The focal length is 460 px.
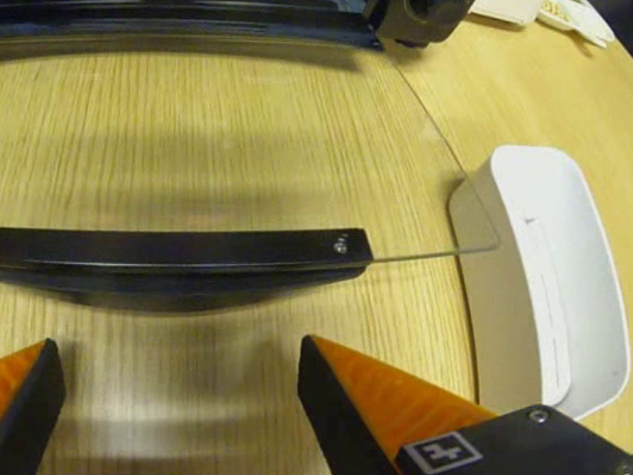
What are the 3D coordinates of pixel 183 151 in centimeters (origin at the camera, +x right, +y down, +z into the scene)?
(-6.2, -4.7, 20.6)

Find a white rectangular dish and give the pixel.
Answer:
[558,274]

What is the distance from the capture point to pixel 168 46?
0.233 metres

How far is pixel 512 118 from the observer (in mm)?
295

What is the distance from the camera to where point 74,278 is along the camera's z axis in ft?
0.402

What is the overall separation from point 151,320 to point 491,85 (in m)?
0.285

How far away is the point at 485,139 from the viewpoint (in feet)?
0.901

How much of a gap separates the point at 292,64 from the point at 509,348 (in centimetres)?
21.0

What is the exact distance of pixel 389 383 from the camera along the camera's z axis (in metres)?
0.127

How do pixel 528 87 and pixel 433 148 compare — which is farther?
pixel 528 87

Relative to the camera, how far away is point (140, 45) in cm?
22.7

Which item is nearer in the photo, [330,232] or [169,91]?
[330,232]

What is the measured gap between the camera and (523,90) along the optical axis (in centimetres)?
31.7

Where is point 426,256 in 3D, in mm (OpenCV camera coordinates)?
(55, 12, 222)

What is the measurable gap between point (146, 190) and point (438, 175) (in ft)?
0.510

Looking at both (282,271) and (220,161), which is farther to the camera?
(220,161)

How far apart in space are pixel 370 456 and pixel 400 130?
205 mm

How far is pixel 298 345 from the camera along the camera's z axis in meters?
0.186
